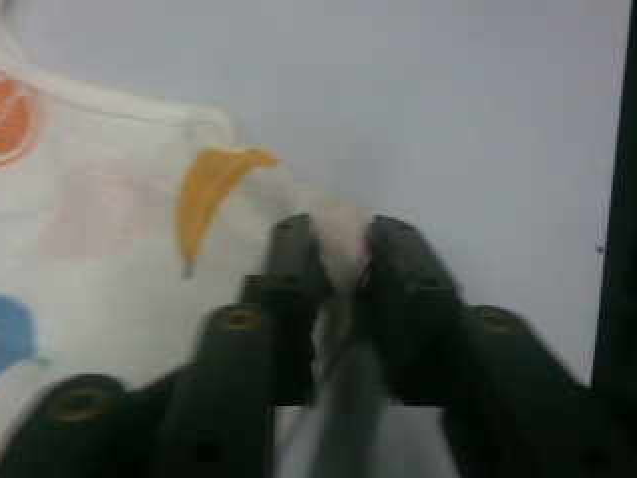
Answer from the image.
Which is the closer of the two, the spot at pixel (546, 303) or the spot at pixel (582, 64)? the spot at pixel (546, 303)
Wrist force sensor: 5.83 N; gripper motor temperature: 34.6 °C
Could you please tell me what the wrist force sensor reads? 5.83 N
Compared with the spot at pixel (221, 425), is the point located at (28, 218) closer to the camera? Answer yes or no. no
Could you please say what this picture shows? A dark two-fingered gripper is pinching the edge of a white fabric item with colourful fruit-like prints, lying on a pale, plain surface.
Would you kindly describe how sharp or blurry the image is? Rather blurry and soft
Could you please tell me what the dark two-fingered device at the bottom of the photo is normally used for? Gripping and holding objects
Which has the larger distance to the camera, the spot at pixel (405, 72) or the spot at pixel (399, 395)? the spot at pixel (405, 72)
